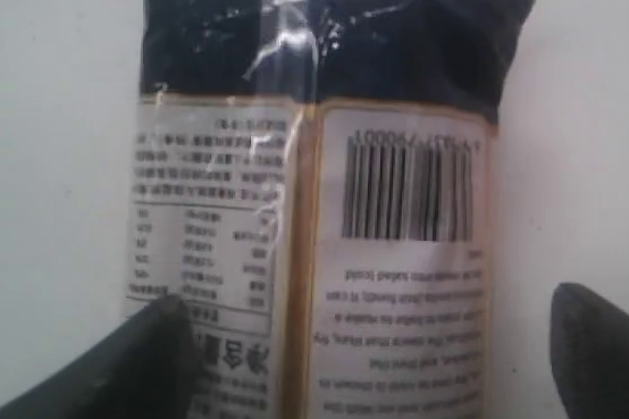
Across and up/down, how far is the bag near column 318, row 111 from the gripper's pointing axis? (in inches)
left 0.5 inches / up 2.0 inches

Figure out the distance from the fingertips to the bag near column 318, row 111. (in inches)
2.1 inches

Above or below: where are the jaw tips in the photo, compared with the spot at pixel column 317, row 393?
above

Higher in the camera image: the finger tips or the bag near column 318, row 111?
the bag near column 318, row 111

